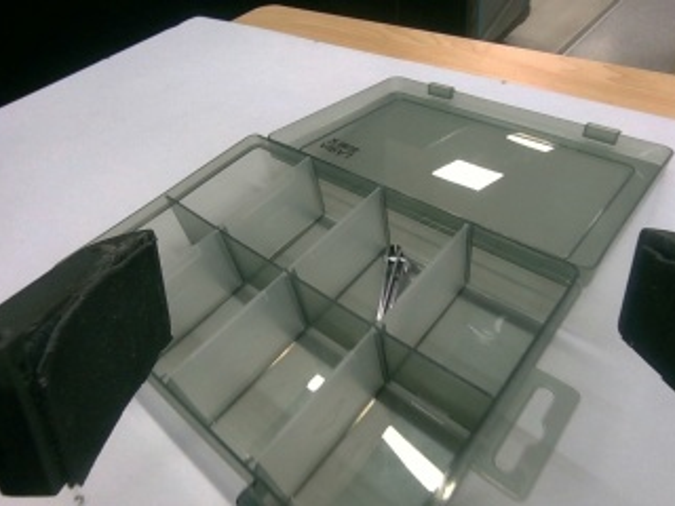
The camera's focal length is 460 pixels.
Prompt: nearer the camera? the point at column 652, row 481 or the point at column 218, row 108
Response: point at column 652, row 481

Prompt: Quick one: depth of the point at column 595, row 45, in centimeters? Leave out the unit.
Response: 168.6

Prompt: Work out how far the point at column 600, row 391 is from the camera's viewpoint. Use centimeters. Leave out the unit.
Response: 17.9

Prompt: What distance is the point at column 532, row 300 from the camera at, in centimeters? Leave out the unit.
Response: 20.6

Prompt: hey which is further back, the point at column 368, row 49 or the point at column 328, row 426
Response: point at column 368, row 49

